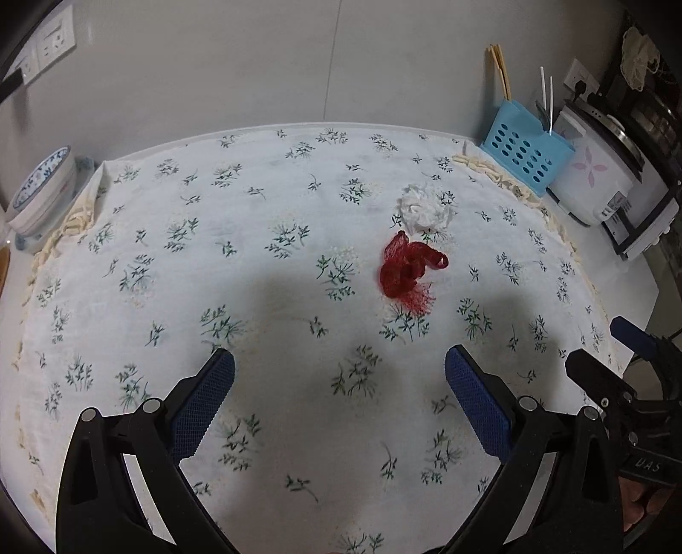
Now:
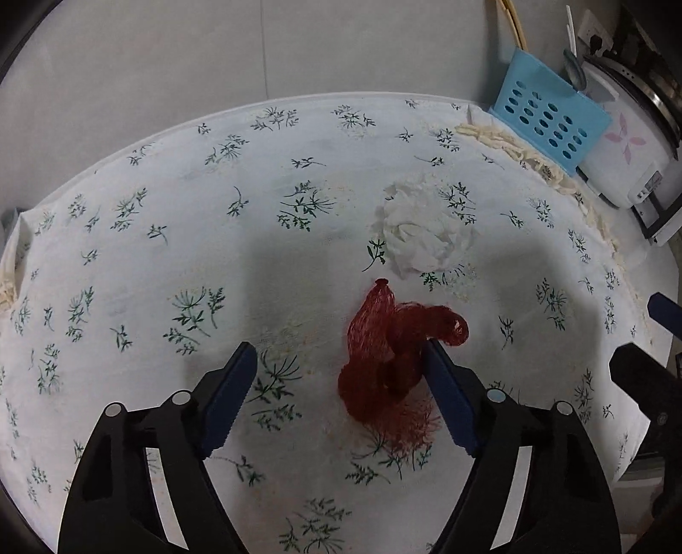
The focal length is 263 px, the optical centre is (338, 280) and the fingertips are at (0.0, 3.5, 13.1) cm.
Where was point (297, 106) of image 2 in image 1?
[346, 130]
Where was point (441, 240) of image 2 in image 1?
[435, 216]
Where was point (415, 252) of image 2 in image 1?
[419, 218]
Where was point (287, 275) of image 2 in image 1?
[346, 224]
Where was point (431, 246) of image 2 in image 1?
[429, 217]
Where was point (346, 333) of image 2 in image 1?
[382, 254]
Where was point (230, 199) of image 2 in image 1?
[308, 181]
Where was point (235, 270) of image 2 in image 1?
[315, 218]
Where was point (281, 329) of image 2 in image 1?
[344, 249]
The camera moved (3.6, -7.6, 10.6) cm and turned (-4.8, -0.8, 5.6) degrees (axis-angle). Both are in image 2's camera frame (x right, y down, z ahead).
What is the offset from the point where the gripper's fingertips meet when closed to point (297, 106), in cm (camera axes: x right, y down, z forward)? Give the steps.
Match in image 1: (346, 130)
Lens distortion: too large to triangulate
Estimated depth ≈ 22.3 cm
Right of the camera ≈ -4.2 cm
Down from the camera ≈ -17.7 cm
From the fingertips = (right, down, depth) - fingertips = (-4.2, -17.7, 22.3) - (0.0, 3.5, 13.1) = (-4.2, -21.2, 9.2) cm
Is that point where the fingertips would close? no
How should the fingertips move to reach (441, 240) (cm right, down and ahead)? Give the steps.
Match in image 1: (435, 216)
Lens distortion: too large to triangulate
Estimated depth ≈ 14.0 cm
Right of the camera ≈ 5.9 cm
Down from the camera ≈ -2.3 cm
From the fingertips = (right, down, depth) - fingertips = (5.9, -2.3, 14.0) - (0.0, 3.5, 13.1) = (5.9, -5.8, 0.9) cm
Is that point where the fingertips would close? no
